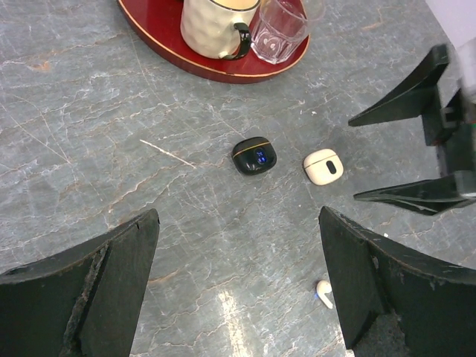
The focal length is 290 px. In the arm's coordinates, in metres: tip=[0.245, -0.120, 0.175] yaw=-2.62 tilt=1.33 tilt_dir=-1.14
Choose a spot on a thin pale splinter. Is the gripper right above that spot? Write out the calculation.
Thin pale splinter: pixel (144, 141)
Going straight down, the gripper lands at: (186, 264)
Gap right in the picture ~ -0.057 m
Gap up in the picture ~ 0.131 m
Picture right, in the arm's axes = (cos(yaw), sin(yaw)) = (cos(-2.62), sin(-2.62)) = (-0.867, -0.498)
Picture up, in the arm's axes = (-sin(yaw), cos(yaw)) = (0.498, -0.867)
Move = gap right * picture right + gap up * picture up = -0.057 * (-0.867, -0.498) + 0.131 * (0.498, -0.867) = (0.115, -0.085) m
Goal = tip + move = (0.245, -0.120) + (0.115, -0.085) = (0.360, -0.205) m
Distance to move = sqrt(0.115**2 + (-0.085)**2) = 0.143 m
Lined up (within 0.02 m)? 0.143 >= 0.02, so no
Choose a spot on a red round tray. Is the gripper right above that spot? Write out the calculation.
Red round tray: pixel (154, 18)
Going straight down, the gripper lands at: (186, 264)
Gap right in the picture ~ -0.071 m
Gap up in the picture ~ 0.318 m
Picture right, in the arm's axes = (cos(yaw), sin(yaw)) = (cos(-2.62), sin(-2.62)) = (-0.867, -0.498)
Picture up, in the arm's axes = (-sin(yaw), cos(yaw)) = (0.498, -0.867)
Move = gap right * picture right + gap up * picture up = -0.071 * (-0.867, -0.498) + 0.318 * (0.498, -0.867) = (0.220, -0.240) m
Goal = tip + move = (0.245, -0.120) + (0.220, -0.240) = (0.465, -0.360) m
Distance to move = sqrt(0.220**2 + (-0.240)**2) = 0.326 m
Lined up (within 0.02 m)? 0.326 >= 0.02, so no
